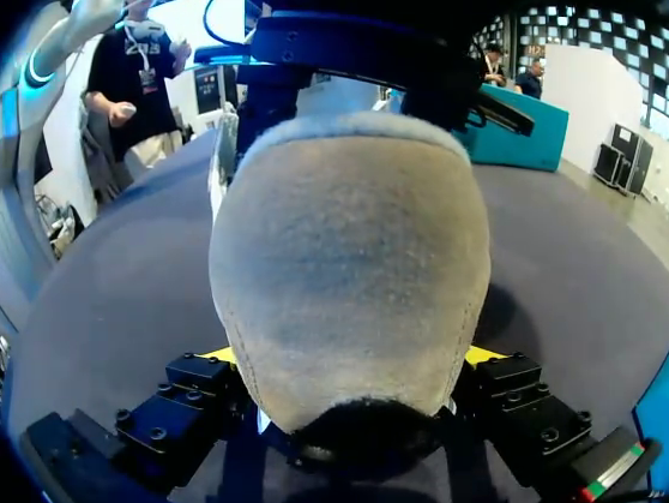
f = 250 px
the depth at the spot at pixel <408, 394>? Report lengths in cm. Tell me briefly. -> Estimated at 5.8 cm.
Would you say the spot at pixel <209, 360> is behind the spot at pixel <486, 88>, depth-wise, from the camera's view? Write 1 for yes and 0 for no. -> 0
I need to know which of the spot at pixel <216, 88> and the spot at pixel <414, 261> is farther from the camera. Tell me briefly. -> The spot at pixel <216, 88> is farther.
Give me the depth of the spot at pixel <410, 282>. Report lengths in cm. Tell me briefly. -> Close to 5.2 cm.
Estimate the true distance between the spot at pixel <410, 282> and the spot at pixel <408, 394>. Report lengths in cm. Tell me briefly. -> That's roughly 3.2 cm.
